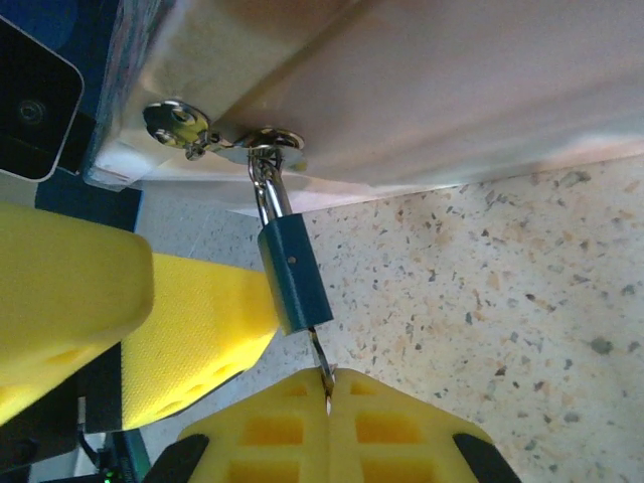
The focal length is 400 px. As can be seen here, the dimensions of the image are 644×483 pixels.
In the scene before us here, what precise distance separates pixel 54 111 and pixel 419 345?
145 mm

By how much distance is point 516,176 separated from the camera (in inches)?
3.95

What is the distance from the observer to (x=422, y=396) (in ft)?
0.37

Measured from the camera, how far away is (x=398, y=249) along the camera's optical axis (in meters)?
0.13

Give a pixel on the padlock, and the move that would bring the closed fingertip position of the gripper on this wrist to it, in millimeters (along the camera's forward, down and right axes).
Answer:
[294, 277], offset (-10, -28, -7)

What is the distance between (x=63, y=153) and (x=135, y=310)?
0.375 feet

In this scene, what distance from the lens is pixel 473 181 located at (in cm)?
10.9

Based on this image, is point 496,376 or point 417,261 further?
point 417,261

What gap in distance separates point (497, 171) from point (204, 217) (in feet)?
0.80

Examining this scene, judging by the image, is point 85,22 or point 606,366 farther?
point 85,22

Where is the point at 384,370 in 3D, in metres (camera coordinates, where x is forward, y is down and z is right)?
(0.126, 0.040, 0.020)

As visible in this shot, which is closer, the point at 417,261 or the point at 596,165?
the point at 596,165

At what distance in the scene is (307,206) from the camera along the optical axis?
0.17 meters

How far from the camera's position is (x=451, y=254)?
0.11 metres

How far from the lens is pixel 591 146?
7.7 cm

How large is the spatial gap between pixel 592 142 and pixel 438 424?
6.0cm

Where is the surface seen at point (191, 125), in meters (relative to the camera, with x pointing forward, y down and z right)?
(0.077, -0.024, -0.026)

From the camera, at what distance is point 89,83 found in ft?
1.84
